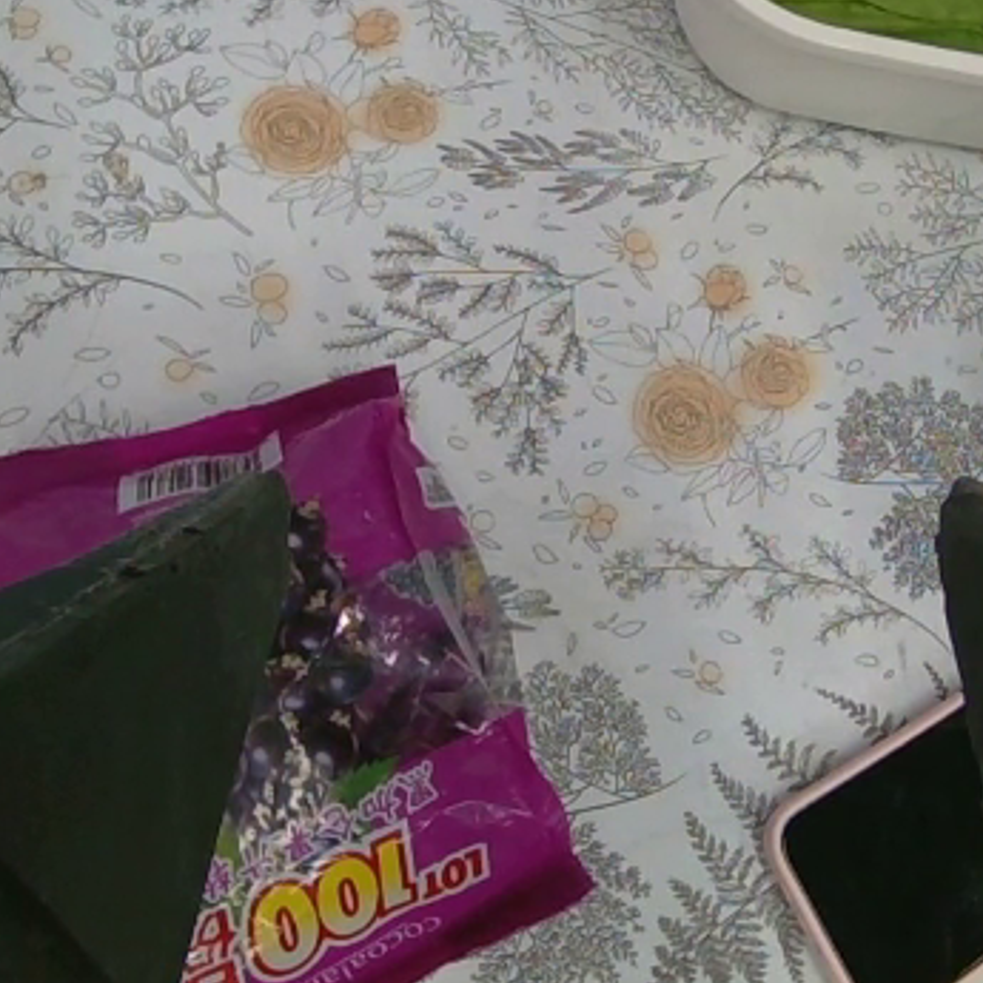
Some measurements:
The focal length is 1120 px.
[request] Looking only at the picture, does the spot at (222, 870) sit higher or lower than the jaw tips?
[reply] lower
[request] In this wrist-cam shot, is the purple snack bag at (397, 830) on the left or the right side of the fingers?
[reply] left
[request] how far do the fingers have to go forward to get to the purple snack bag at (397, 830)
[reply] ~0.8 cm
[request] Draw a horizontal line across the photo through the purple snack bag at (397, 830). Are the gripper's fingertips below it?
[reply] no
